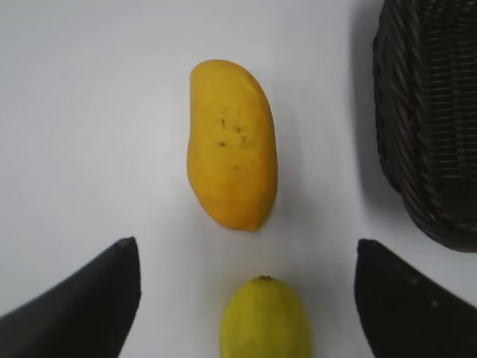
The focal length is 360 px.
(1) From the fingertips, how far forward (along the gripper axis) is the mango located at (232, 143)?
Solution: Approx. 11 cm.
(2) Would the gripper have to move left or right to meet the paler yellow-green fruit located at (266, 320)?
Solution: Right.
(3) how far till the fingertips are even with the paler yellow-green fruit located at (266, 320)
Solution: Approx. 7 cm.
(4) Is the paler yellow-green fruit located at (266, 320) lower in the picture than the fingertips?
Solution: Yes.
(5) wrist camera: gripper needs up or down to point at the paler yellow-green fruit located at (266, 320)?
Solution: Down.
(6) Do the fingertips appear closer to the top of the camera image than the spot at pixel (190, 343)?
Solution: Yes.
